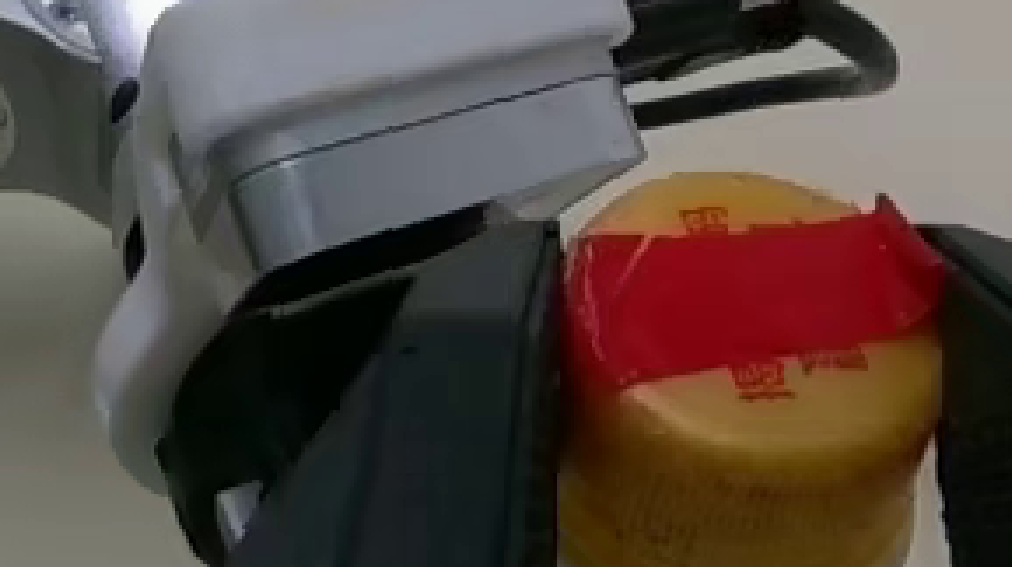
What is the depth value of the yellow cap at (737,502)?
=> 8 centimetres
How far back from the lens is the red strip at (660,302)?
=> 9 centimetres
